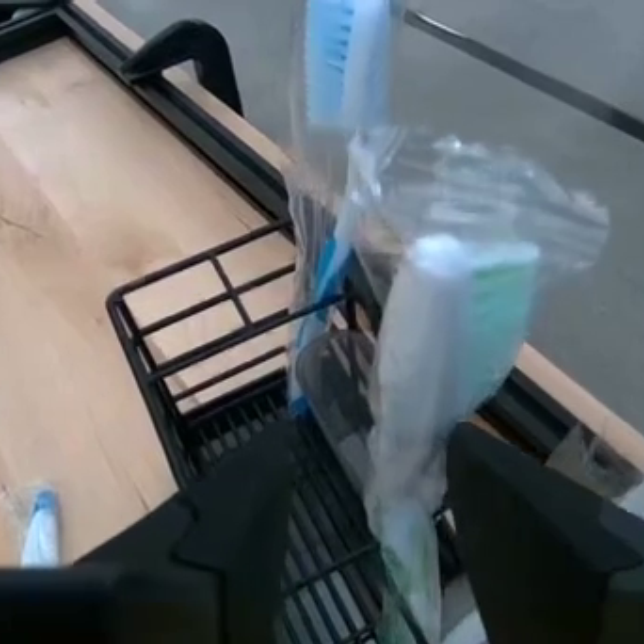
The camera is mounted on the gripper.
### In this photo, which edge of the plastic-wrapped white-and-green toothbrush at pixel [434, 339] faces toward the blue toothbrush at pixel [328, 55]: right or left?
left

### Which way in the image would the blue toothbrush at pixel [328, 55] need to slide to cover the plastic-wrapped white-and-green toothbrush at pixel [434, 339], right or left?
right

### Sweeping a ruler's edge top-to-bottom across the picture, which object does it meet first, the plastic-wrapped white-and-green toothbrush at pixel [434, 339] or the blue toothbrush at pixel [328, 55]?
the blue toothbrush

### Suppose the wrist-camera picture is spun 180 degrees. Of the blue toothbrush at pixel [328, 55] or the plastic-wrapped white-and-green toothbrush at pixel [434, 339], which ends up closer to the image's bottom?
the blue toothbrush

